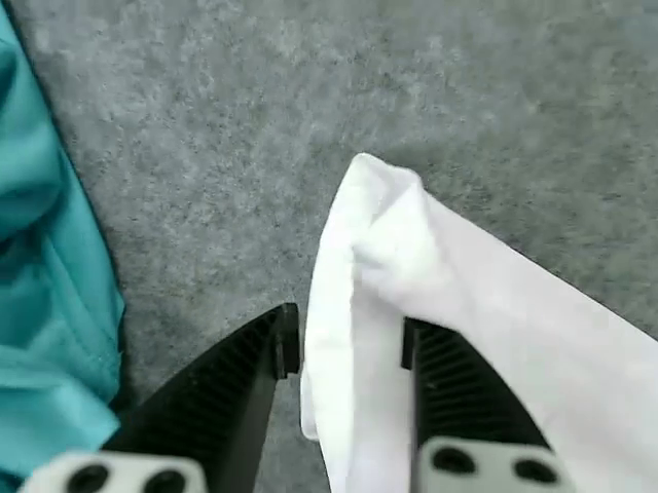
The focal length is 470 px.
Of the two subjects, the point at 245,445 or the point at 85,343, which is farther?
the point at 85,343

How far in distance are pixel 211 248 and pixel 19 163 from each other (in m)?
0.071

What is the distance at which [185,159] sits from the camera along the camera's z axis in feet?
0.577

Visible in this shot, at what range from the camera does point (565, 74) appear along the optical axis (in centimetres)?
17.7

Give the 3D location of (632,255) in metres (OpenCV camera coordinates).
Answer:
(0.126, 0.006, 0.188)

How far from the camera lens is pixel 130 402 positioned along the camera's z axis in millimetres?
188

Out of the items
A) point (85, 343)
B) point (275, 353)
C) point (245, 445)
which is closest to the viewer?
point (245, 445)

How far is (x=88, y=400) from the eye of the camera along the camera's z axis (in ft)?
0.486

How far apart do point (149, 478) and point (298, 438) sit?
129mm

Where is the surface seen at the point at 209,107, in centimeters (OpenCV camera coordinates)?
(-4.0, -5.0, 17.4)

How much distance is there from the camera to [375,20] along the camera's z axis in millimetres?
172

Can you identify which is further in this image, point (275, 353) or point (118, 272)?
point (118, 272)

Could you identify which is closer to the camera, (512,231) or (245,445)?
(245,445)

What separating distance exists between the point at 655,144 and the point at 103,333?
22.1cm

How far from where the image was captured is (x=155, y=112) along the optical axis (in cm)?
17.3

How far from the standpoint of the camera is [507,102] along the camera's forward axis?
17.7cm

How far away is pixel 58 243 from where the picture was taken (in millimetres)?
170

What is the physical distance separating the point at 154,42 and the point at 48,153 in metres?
0.055

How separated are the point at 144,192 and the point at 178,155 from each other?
1.9cm

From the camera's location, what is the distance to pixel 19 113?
16.4cm

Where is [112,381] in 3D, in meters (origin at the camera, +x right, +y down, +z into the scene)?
(-0.074, 0.051, 0.171)

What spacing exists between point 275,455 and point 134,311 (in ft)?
0.267

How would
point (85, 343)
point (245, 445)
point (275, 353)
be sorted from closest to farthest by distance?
1. point (245, 445)
2. point (275, 353)
3. point (85, 343)
